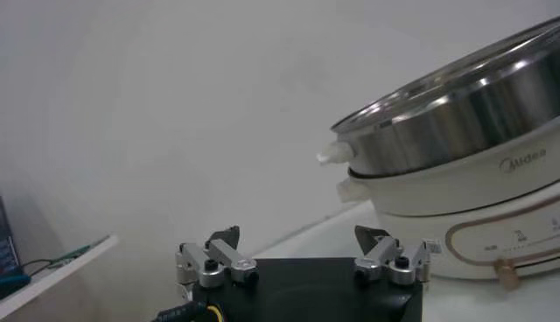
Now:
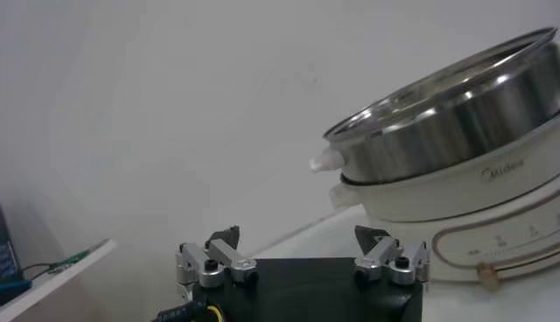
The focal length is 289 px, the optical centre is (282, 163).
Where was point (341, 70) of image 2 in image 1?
[348, 65]
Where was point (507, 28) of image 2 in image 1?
[519, 23]
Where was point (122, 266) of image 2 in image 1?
[124, 263]
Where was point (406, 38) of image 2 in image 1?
[414, 33]
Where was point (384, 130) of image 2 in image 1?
[394, 120]
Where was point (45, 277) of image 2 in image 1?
[45, 272]
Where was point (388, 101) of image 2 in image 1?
[397, 94]
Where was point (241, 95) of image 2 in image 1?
[245, 91]
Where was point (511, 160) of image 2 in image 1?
[532, 149]
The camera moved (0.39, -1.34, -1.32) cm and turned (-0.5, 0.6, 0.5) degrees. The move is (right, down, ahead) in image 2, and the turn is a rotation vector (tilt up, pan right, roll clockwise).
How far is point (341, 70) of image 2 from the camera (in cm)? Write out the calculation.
In image 1: (348, 65)
Lens distortion: small
Without the rotation = (348, 65) rotated by (0.5, -0.6, -0.5) degrees = (344, 62)
Shift in y = 62 - 70 = -8 px, too small to triangulate
Depth by eye ≈ 69.3 cm
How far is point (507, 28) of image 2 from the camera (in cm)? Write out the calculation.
In image 1: (519, 23)
Lens distortion: small
Without the rotation = (519, 23) rotated by (0.5, -0.6, -0.5) degrees = (514, 19)
Shift in y = 19 - 28 = -9 px, too small to triangulate
Depth by eye ≈ 67.8 cm
